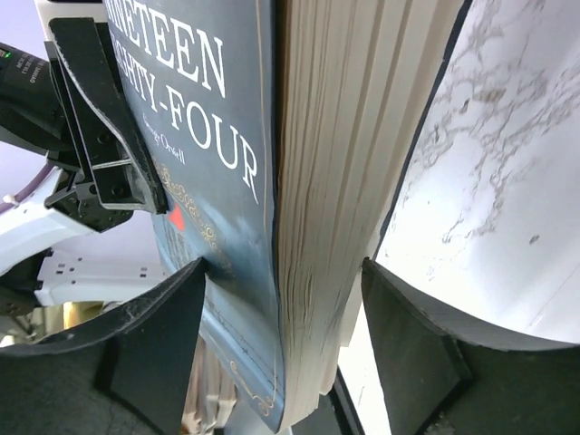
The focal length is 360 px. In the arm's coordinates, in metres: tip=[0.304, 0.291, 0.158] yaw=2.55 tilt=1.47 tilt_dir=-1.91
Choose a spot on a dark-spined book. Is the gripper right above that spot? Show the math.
Dark-spined book: pixel (260, 127)
Spot straight below the gripper: (283, 267)
Error right in the picture ≈ 0.072 m (measured in the arm's xy plane; from this camera angle, the point appears left of the landing spot)
Error up in the picture ≈ 0.010 m
Picture right, in the arm's axes = (cos(yaw), sin(yaw)) = (cos(2.55), sin(2.55)) = (-0.830, 0.558)
Picture up, in the arm's axes = (-sin(yaw), cos(yaw)) = (-0.558, -0.830)
Move = error right × picture right + error up × picture up = 0.072 × (-0.830, 0.558) + 0.010 × (-0.558, -0.830) = (-0.065, 0.032) m
New position = tip + move = (0.304, 0.291) + (-0.065, 0.032) = (0.239, 0.323) m
Length of the move = √((-0.065)² + 0.032²) = 0.072 m
Lined up (within 0.02 m)? 0.072 ≥ 0.02, so no
